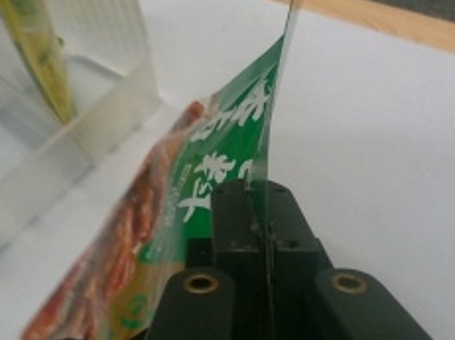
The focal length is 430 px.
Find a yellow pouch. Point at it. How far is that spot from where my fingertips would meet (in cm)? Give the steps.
Where the fingertips would meet: at (243, 215), depth: about 11.2 cm
Yellow pouch: at (30, 34), depth: about 22.5 cm
Ahead = object depth - fingertip depth = 22.5 - 11.2 = 11.3 cm
Right of the fingertips: about -10.4 cm
Down from the fingertips: about -8.9 cm
Total distance = sqrt(ahead^2 + right^2 + down^2) = sqrt(11.3^2 + (-10.4)^2 + (-8.9)^2) = 17.7 cm
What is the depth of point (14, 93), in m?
0.369
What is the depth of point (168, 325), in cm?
6.2
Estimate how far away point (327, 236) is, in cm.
24.7
